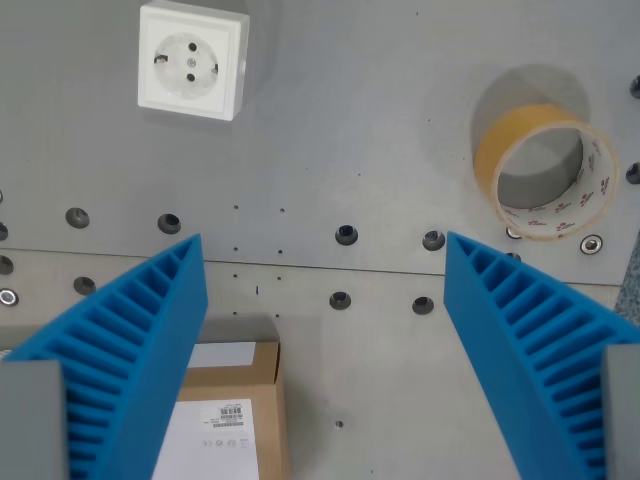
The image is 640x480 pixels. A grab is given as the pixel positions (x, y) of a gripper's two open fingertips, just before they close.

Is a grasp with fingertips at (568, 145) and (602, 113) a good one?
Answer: Yes

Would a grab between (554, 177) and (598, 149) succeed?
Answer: No

